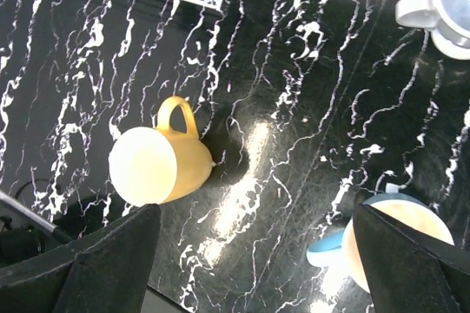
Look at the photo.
Input: A gripper heading camera-left to come level with the yellow handled mug at <161, 164> halts here. Which error is this, overshot or stopped short? Answer in JSON.
Output: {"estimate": "stopped short"}
Input: Sorting the image centre and the yellow handled mug at <161, 164> by x descending, which comes first, the object or the centre? Answer in JSON.
Output: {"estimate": "the centre"}
